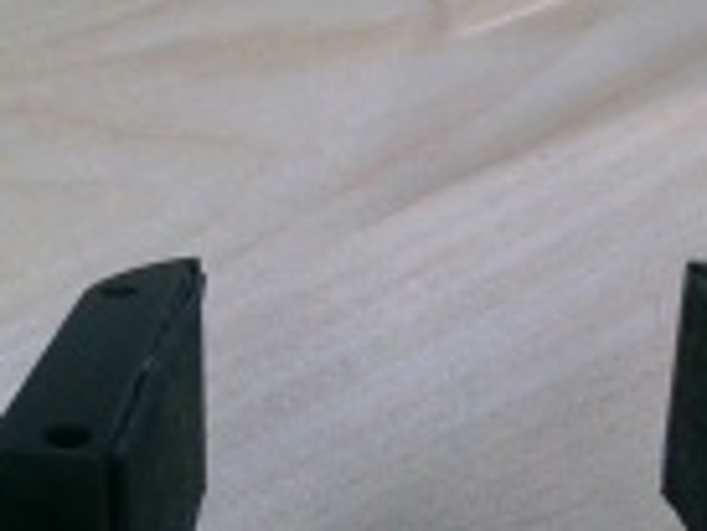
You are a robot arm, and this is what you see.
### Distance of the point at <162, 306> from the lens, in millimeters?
93

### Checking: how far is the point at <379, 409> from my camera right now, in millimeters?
137

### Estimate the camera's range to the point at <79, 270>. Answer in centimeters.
14.8

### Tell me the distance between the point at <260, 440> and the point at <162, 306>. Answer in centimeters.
4.5

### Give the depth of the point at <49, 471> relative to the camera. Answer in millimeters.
72

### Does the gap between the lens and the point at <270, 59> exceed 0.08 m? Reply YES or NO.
YES

